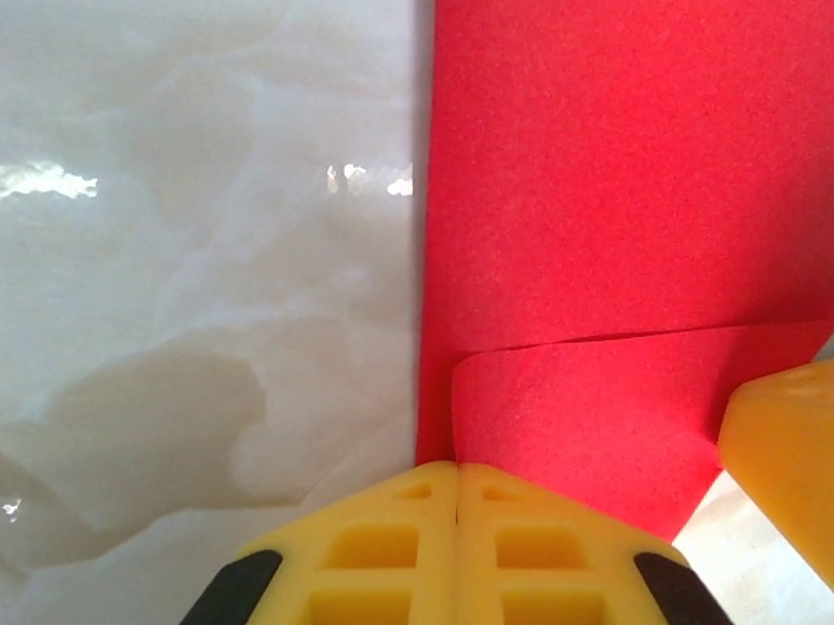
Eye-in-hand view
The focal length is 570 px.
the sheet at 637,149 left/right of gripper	right
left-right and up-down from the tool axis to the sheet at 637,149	right by 2.9 centimetres, up by 5.1 centimetres
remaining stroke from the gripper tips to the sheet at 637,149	2.3 centimetres
